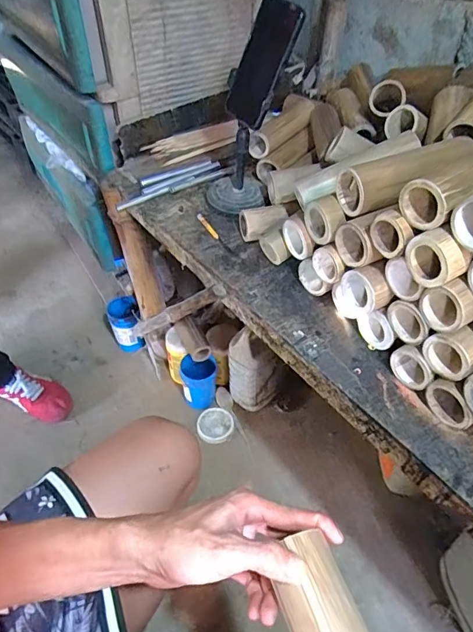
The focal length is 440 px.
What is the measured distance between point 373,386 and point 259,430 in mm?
606

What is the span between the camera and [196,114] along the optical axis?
37.03 inches

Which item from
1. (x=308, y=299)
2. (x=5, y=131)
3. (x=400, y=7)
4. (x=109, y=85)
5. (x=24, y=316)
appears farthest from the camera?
(x=5, y=131)

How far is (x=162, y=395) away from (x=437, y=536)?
0.690 m

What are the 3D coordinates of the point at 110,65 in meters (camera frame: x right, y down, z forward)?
(-0.225, -0.447, 0.797)

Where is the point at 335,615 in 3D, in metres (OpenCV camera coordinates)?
(0.070, 0.210, 0.311)

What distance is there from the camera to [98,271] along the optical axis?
58.90 inches

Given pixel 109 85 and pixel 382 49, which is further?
pixel 382 49

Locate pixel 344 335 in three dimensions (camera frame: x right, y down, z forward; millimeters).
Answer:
(146, 26, 594)

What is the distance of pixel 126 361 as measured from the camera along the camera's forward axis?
4.020 feet

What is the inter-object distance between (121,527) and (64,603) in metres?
0.150

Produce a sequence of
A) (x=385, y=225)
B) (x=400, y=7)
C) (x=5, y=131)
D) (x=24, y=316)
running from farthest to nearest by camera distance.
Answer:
(x=5, y=131) → (x=24, y=316) → (x=400, y=7) → (x=385, y=225)

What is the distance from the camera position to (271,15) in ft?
2.129

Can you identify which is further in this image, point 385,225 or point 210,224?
point 210,224

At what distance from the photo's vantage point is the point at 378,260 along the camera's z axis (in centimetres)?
52.8

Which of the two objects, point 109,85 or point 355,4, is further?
point 355,4

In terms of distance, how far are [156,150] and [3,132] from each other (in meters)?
1.839

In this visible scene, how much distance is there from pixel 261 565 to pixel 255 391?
0.731m

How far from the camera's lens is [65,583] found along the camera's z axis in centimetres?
33.8

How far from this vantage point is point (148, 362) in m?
1.207

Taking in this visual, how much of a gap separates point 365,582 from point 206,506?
0.676 m

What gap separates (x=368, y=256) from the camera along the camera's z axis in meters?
0.512

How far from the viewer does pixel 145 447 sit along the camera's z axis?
0.528m
